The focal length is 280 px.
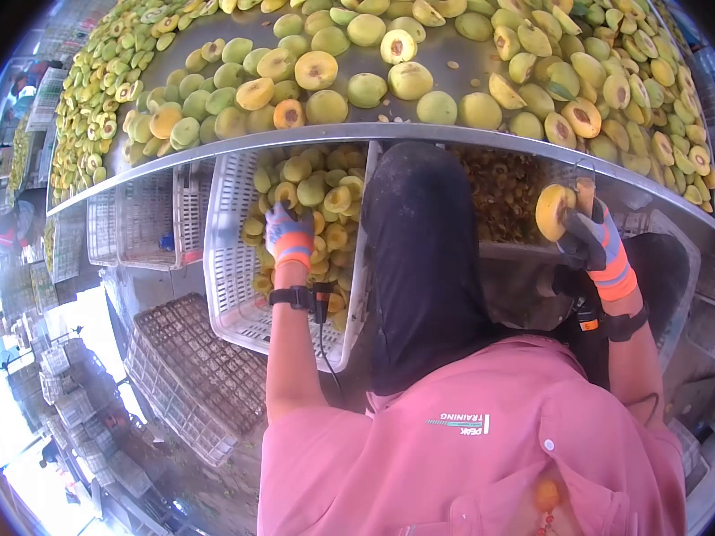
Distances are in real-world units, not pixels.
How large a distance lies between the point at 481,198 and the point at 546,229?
1.655 ft

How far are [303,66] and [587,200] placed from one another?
406mm

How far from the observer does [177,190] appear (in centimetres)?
59.9

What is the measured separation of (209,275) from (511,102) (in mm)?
678

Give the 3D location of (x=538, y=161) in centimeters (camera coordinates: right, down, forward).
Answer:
(51.1, -31.3, 61.8)

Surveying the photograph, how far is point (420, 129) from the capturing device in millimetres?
296

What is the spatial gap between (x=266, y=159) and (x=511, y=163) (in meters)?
0.661

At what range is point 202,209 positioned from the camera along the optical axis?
71.6cm

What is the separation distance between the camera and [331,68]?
317 millimetres

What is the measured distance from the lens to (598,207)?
0.718 feet

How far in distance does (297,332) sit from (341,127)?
0.948 ft

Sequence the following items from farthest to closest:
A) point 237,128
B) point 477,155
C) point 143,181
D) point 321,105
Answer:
point 143,181, point 477,155, point 237,128, point 321,105

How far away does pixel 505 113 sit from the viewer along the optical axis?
1.016 ft

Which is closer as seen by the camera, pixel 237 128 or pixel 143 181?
pixel 237 128

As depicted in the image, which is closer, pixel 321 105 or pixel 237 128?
pixel 321 105

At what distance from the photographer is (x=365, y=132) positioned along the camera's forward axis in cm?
31.2

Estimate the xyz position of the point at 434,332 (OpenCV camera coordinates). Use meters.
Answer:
(0.094, 0.078, 0.318)

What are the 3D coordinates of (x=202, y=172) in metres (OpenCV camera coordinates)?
(-0.471, -0.296, 0.705)

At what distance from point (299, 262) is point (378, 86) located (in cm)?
29.4

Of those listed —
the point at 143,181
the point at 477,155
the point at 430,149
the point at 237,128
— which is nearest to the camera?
the point at 430,149

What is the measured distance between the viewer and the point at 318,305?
0.456 metres

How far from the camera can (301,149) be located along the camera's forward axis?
640mm
